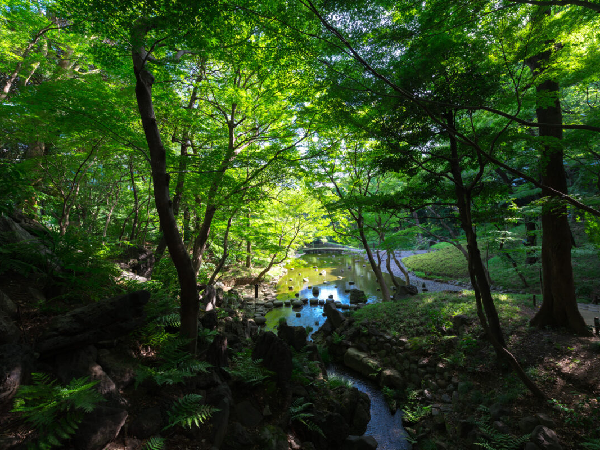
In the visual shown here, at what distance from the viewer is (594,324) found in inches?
234

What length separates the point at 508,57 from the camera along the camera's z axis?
384 centimetres

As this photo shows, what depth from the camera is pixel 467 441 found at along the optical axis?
4224mm

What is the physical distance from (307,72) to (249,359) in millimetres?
5472

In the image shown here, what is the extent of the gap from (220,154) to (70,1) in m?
3.07

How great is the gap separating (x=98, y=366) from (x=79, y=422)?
902 millimetres

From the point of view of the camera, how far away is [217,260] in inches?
533

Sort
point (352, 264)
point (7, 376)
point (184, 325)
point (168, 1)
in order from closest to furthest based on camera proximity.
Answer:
point (7, 376), point (168, 1), point (184, 325), point (352, 264)

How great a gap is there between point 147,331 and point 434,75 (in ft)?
20.3

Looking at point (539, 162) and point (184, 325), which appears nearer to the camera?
point (184, 325)

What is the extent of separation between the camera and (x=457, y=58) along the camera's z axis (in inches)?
161

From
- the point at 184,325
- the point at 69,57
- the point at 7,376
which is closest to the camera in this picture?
the point at 7,376

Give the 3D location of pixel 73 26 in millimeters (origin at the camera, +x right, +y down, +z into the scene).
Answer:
(-2870, -2512, 3240)

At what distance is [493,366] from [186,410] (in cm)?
584

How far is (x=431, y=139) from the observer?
5.15 meters

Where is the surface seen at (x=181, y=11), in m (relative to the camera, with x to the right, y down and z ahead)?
(-1.49, -2.71, 3.22)

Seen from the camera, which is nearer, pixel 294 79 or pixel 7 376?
pixel 7 376

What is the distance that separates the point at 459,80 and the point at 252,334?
748 centimetres

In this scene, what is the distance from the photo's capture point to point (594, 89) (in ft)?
30.3

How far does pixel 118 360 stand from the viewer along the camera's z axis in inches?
129

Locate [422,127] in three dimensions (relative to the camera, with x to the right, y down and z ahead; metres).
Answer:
(2.37, -1.87, 4.80)

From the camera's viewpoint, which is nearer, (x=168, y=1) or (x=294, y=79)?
(x=168, y=1)

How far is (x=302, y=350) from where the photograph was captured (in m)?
6.27
